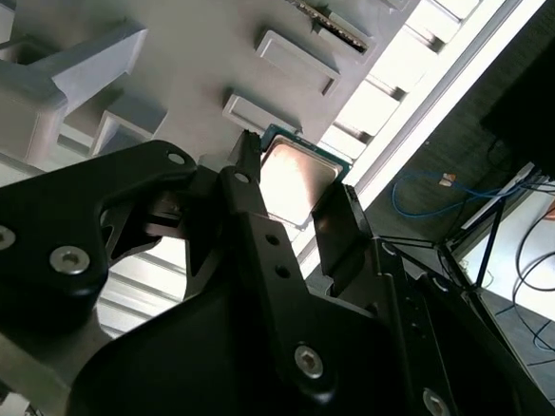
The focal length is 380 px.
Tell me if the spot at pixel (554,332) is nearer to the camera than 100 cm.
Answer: No
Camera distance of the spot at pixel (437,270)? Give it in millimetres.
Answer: 1354 mm
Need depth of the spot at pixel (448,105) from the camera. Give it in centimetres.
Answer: 28.2 cm
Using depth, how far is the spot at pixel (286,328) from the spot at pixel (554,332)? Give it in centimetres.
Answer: 216.8 cm
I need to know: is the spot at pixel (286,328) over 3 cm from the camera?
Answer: Yes
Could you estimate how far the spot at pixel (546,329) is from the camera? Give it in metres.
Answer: 1.722 m
